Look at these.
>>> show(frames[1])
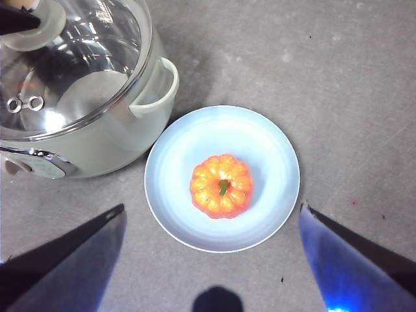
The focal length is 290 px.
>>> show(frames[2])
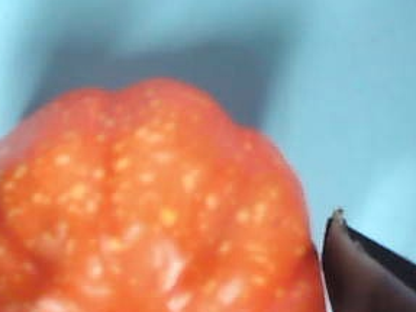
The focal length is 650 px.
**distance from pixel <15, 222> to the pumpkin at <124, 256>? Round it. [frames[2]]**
2 cm

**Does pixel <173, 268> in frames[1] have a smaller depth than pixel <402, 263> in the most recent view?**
No

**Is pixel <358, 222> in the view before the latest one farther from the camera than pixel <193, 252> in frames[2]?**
Yes

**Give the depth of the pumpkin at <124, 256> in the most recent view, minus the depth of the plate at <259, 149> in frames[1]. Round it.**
-30 cm

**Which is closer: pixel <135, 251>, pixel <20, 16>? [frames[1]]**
Pixel <20, 16>

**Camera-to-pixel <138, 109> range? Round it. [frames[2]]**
12 cm

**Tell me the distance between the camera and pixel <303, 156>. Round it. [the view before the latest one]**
40 cm

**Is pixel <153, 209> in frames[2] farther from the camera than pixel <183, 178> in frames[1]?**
No

